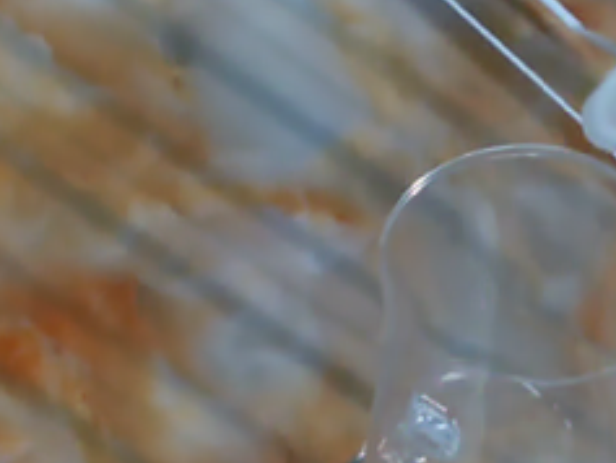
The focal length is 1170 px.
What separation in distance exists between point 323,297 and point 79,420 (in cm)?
11.8

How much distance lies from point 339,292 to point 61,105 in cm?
14.0

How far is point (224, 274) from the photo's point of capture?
516 millimetres

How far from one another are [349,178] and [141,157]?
0.287 feet

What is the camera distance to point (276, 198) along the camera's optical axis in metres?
0.508

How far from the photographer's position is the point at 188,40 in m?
0.504

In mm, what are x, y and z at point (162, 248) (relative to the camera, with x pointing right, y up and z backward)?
(-61, -7, -519)

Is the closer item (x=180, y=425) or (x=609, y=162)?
(x=609, y=162)

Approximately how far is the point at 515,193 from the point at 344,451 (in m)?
0.147

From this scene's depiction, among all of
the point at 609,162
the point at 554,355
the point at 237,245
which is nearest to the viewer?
the point at 554,355

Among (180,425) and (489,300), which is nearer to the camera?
(489,300)

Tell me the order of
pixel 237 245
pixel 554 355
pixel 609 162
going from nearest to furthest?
pixel 554 355 < pixel 609 162 < pixel 237 245

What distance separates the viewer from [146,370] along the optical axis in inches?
20.75

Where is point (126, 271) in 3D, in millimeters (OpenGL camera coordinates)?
(-76, -17, -522)

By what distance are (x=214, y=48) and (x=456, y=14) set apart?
0.335ft

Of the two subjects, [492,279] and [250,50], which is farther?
[250,50]

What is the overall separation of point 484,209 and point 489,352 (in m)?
0.054

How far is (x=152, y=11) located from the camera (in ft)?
1.655

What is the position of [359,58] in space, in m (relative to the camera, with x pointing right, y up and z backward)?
(0.021, 0.072, -0.494)

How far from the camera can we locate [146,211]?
20.36 inches

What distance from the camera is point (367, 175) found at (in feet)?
1.642

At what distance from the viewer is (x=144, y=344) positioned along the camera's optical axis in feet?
1.725

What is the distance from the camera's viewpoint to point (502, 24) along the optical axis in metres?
0.482
